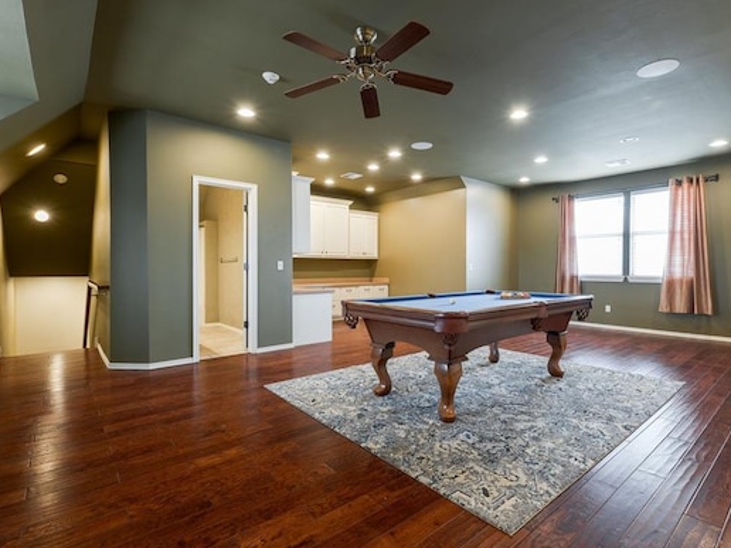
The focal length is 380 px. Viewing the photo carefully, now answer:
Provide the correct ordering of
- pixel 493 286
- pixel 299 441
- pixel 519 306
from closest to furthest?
1. pixel 299 441
2. pixel 519 306
3. pixel 493 286

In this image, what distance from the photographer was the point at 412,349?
16.1ft

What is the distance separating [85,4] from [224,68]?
101cm

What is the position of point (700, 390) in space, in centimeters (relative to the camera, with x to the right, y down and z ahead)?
(294, 102, 324)

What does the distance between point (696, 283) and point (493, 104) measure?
14.5ft

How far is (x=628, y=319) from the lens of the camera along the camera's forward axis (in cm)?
634

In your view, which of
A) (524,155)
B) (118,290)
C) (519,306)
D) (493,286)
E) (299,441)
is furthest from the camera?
(493,286)

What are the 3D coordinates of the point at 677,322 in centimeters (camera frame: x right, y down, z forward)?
(488, 75, 578)

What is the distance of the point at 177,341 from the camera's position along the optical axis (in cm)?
421

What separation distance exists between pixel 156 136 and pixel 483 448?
418 cm

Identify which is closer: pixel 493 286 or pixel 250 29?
pixel 250 29

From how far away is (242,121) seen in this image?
4235 mm

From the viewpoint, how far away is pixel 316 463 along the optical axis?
2.12 meters

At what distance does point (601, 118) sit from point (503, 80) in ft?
5.22

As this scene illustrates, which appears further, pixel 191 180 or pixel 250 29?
pixel 191 180

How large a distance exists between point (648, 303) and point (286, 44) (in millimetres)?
6558

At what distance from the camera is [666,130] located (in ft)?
14.3

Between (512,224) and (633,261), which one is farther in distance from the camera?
(512,224)

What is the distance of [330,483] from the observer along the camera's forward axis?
6.32 ft

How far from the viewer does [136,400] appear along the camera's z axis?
3.14m

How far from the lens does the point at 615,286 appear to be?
6.49 meters

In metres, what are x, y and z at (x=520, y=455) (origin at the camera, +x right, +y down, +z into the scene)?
(0.89, 1.03, 2.15)

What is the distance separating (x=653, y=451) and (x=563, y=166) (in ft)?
16.1
